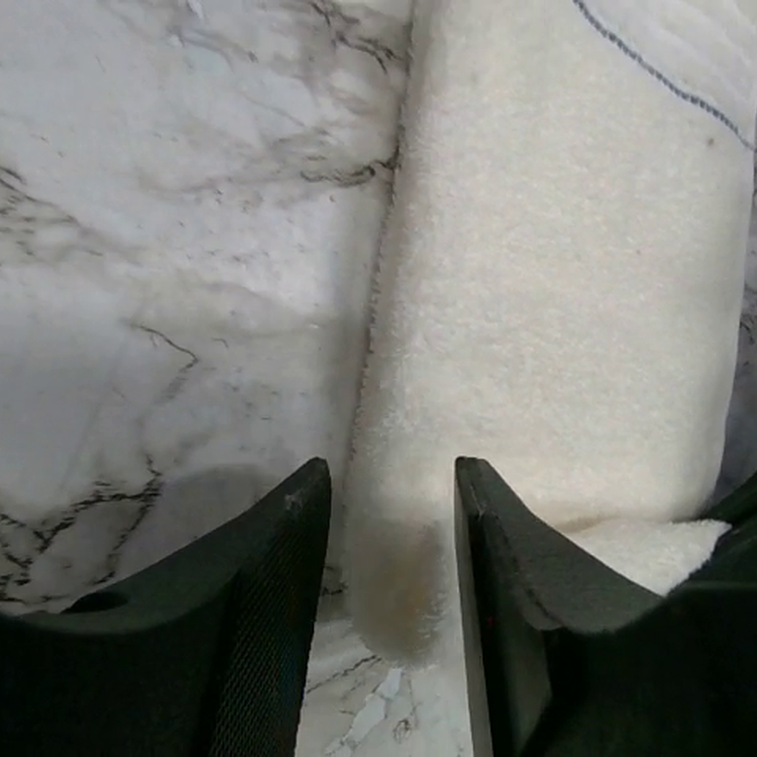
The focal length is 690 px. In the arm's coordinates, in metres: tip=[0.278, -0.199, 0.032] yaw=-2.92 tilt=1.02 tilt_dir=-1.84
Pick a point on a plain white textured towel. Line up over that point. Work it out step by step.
Plain white textured towel: at (559, 275)
Where the gripper would land: (327, 459)
Error right in the image ≈ 0.067 m
Error up in the image ≈ 0.050 m
Image right, in the arm's axes = (cos(yaw), sin(yaw)) = (cos(-2.92), sin(-2.92)) = (-0.976, -0.220)
Image up, in the arm's axes = (-sin(yaw), cos(yaw)) = (0.220, -0.976)
Move = error right · image right + error up · image up = 0.067 · (-0.976, -0.220) + 0.050 · (0.220, -0.976) = (-0.054, -0.064) m
Goal = tip + move = (0.278, -0.199) + (-0.054, -0.064) = (0.224, -0.263) m
Distance to move = √((-0.054)² + (-0.064)²) = 0.084 m
Lined up before the move (within 0.02 m)? 0.084 ≥ 0.02, so no
